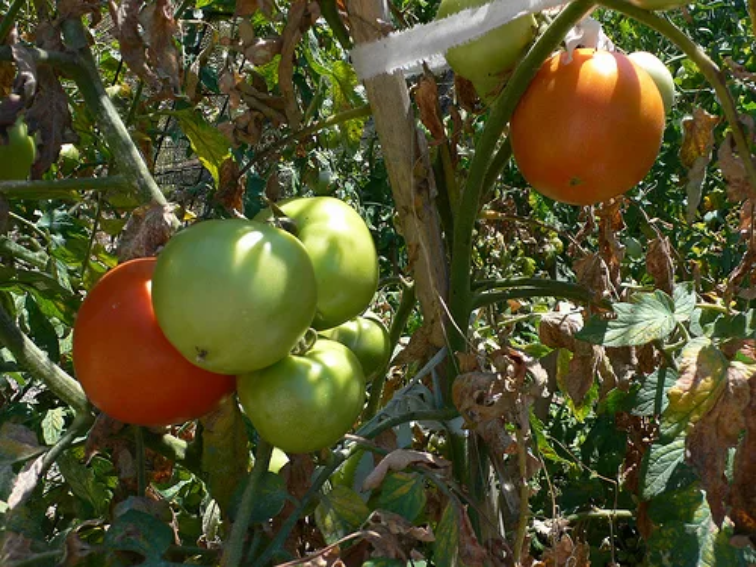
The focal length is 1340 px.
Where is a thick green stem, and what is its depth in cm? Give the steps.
Position in the image: (109, 115)
Edges: (64, 21), (150, 201)
Span in pixels = sqrt((150 - 64)^2 + (201 - 21)^2) = 199 px
True span: about 9.4 cm
Depth = focal length * true span / span in pixels = 1340 * 9.4 / 199 = 63.3 cm
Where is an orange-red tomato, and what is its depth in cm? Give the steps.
Position in the image: (138, 356)
Edges: (92, 289), (183, 421)
Span in pixels = sqrt((183 - 92)^2 + (421 - 289)^2) = 160 px
True span: about 7.1 cm
Depth = focal length * true span / span in pixels = 1340 * 7.1 / 160 = 59.5 cm
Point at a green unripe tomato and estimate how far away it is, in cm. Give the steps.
Position in the image: (233, 294)
Edges: (153, 291), (315, 297)
Span in pixels = sqrt((315 - 153)^2 + (297 - 291)^2) = 162 px
True span: about 6.8 cm
Depth = focal length * true span / span in pixels = 1340 * 6.8 / 162 = 56.2 cm
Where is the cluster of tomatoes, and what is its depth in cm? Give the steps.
Position in the image: (242, 327)
Edges: (73, 354), (372, 297)
Span in pixels = sqrt((372 - 73)^2 + (354 - 297)^2) = 304 px
True span: about 13.5 cm
Depth = focal length * true span / span in pixels = 1340 * 13.5 / 304 = 59.5 cm
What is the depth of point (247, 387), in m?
0.607
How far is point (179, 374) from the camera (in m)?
0.593
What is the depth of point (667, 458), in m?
0.674
